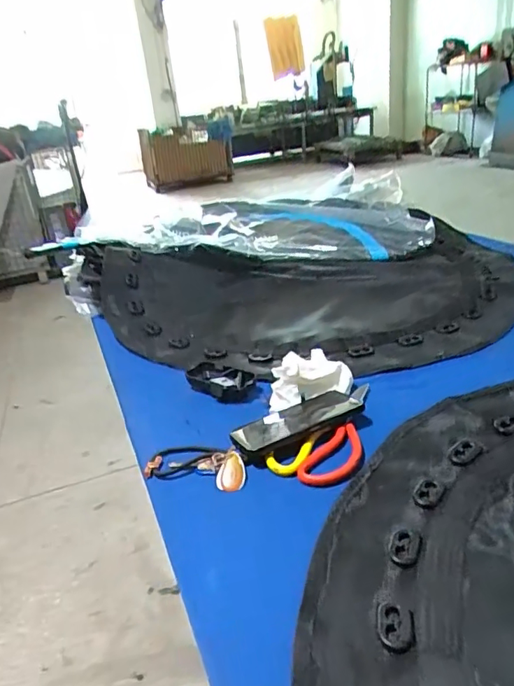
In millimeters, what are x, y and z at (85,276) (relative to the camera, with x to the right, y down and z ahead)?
(-355, -139, 1049)

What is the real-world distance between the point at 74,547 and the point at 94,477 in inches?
11.98

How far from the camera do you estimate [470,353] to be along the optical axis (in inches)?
31.65

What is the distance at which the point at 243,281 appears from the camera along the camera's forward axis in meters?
1.13

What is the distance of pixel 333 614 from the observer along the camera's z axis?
1.339ft

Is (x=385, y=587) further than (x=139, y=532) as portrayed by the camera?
No

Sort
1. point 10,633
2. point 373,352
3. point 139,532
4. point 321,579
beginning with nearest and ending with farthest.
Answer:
point 321,579 < point 373,352 < point 10,633 < point 139,532

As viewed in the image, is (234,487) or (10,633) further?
(10,633)

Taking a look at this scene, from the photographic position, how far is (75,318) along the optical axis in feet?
9.17

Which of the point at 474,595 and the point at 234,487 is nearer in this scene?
the point at 474,595

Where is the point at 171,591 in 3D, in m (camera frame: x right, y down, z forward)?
(-0.216, 0.625, 1.280)

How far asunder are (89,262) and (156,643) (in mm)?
865

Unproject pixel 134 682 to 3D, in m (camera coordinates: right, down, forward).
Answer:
(-0.265, 0.734, 1.095)

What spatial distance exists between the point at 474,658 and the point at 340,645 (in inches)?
3.77

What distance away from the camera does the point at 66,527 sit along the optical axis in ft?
5.04

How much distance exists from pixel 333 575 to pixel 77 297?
857 mm

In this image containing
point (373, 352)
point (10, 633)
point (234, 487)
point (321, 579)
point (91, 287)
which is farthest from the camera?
point (10, 633)

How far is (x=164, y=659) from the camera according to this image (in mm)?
1119

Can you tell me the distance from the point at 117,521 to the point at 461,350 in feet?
3.76

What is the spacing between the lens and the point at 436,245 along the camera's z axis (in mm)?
1210

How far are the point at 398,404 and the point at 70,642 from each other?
1024mm

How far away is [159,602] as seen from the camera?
1.25 metres

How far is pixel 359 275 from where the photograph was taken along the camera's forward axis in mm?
1170
